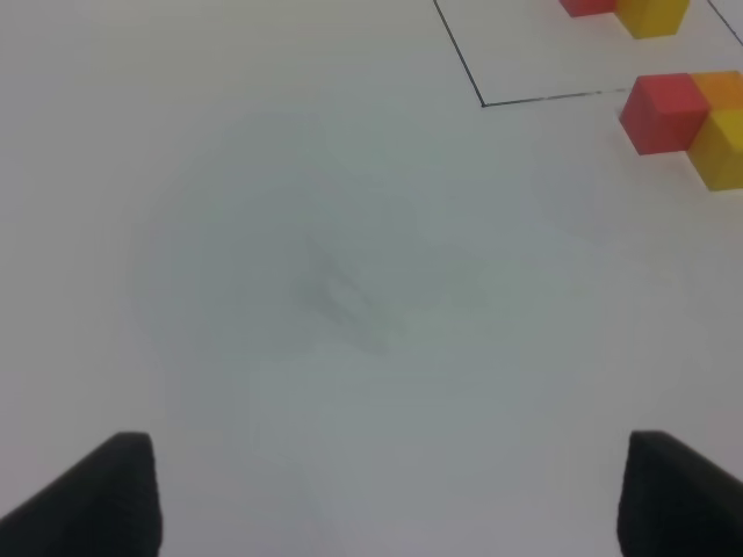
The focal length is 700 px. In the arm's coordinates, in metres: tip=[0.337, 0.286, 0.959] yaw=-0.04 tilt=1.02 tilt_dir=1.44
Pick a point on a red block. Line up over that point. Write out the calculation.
Red block: at (664, 113)
Going straight down, the gripper lands: below the picture
Gap right in the picture ≈ 0.195 m
Gap up in the picture ≈ 0.280 m
Picture right, in the arm's axes = (cos(yaw), sin(yaw)) = (cos(-0.04), sin(-0.04)) = (0.999, -0.040)
Picture up, in the arm's axes = (-sin(yaw), cos(yaw)) = (0.040, 0.999)
Move = gap right × picture right + gap up × picture up = 0.195 × (0.999, -0.040) + 0.280 × (0.040, 0.999) = (0.206, 0.272) m
Goal = tip + move = (0.337, 0.286) + (0.206, 0.272) = (0.543, 0.558) m
Distance to move = √(0.206² + 0.272²) = 0.341 m
Lined up already (within 0.02 m)? 0.341 ≥ 0.02, so no
